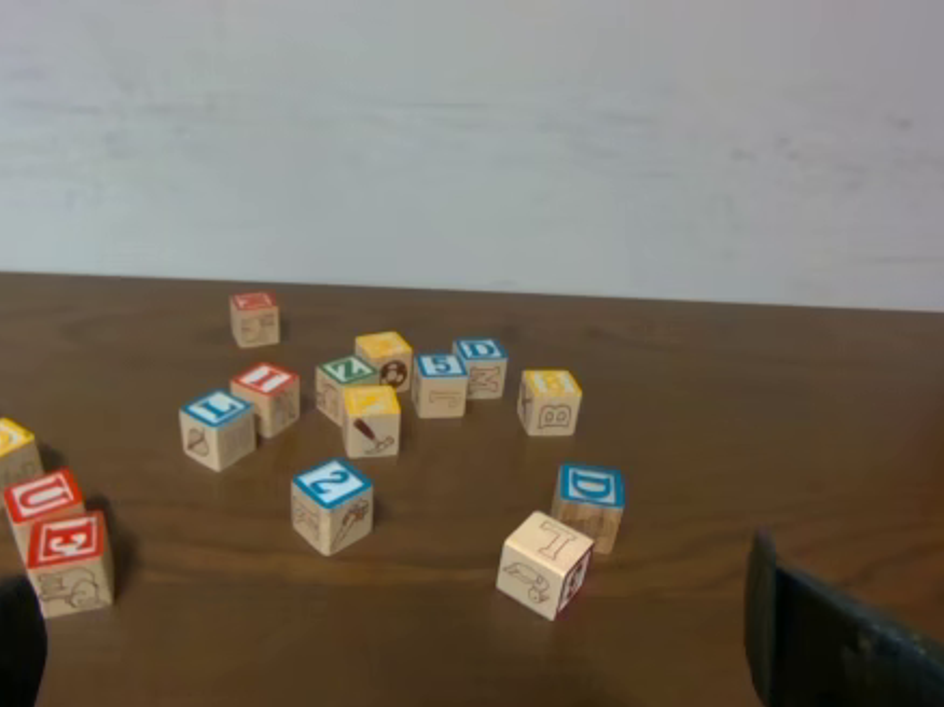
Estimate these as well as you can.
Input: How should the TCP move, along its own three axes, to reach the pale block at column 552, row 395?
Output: 9.6 cm to the right, 10.9 cm down and 31.0 cm forward
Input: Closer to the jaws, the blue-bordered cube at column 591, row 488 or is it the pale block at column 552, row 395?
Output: blue-bordered cube
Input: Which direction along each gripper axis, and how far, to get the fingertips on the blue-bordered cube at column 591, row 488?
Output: 9.8 cm to the right, 11.7 cm down and 22.0 cm forward
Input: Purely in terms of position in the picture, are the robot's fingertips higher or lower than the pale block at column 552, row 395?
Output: lower
